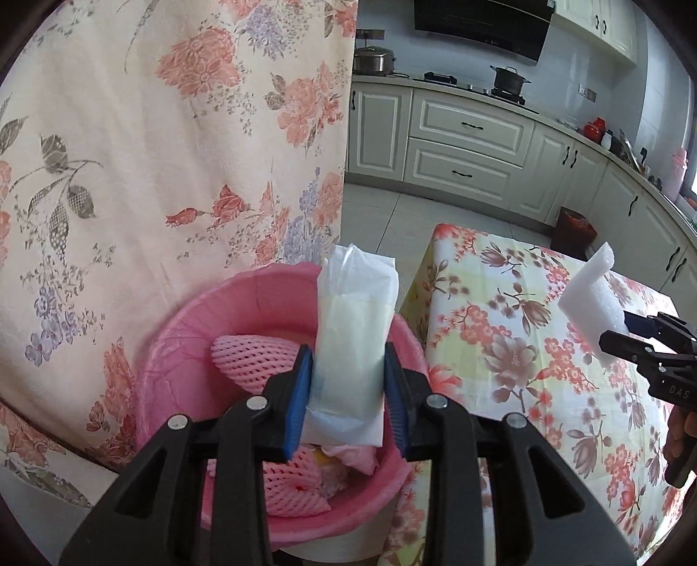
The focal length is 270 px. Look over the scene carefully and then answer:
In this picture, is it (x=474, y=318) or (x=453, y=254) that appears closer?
(x=474, y=318)

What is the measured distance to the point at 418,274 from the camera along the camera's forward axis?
1.727 ft

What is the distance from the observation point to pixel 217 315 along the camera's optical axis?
9.92 inches

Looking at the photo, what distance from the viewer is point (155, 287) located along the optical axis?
20.5cm

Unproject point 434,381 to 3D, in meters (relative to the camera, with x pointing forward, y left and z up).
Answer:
(0.256, -0.091, -0.098)

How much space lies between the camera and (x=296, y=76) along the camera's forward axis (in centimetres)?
28.8

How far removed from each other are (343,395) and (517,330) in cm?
28.9

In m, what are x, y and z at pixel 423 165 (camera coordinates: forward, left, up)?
(1.511, -0.477, 0.758)

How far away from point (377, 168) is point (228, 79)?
161.5 cm

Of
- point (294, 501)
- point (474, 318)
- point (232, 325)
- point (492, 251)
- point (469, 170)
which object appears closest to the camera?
point (294, 501)

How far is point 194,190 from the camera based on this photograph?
21.3 cm

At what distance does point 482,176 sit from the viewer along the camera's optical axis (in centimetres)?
140.9

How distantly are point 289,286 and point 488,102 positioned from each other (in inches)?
60.49

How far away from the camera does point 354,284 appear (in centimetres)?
12.5

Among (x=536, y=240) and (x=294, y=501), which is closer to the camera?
(x=294, y=501)

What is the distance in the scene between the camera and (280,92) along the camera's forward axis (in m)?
0.277

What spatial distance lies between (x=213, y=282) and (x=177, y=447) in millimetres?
255
